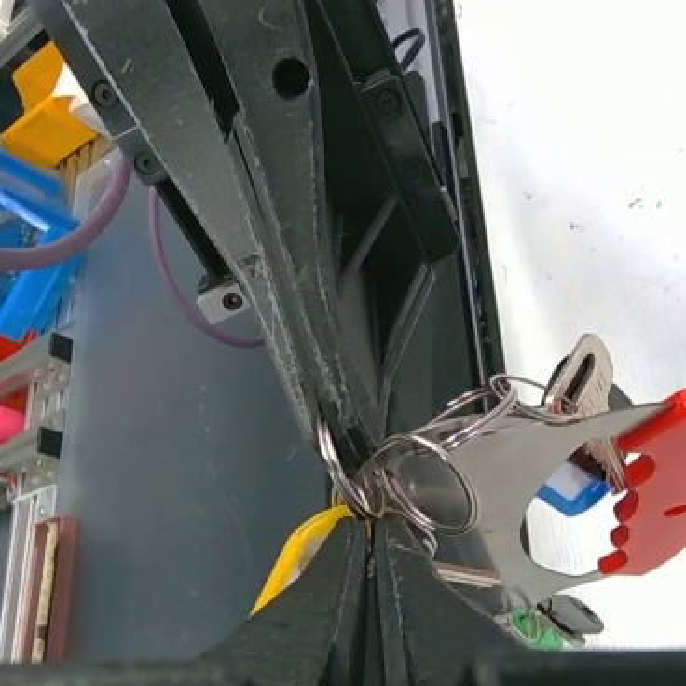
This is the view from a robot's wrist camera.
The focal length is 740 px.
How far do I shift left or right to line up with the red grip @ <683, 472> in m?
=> I need to move sideways to line up with the red grip @ <683, 472>, and the move is 0.068 metres to the right.
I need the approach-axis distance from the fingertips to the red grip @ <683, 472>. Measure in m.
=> Along where the gripper points, the separation between its tips and the red grip @ <683, 472> is 0.016 metres.
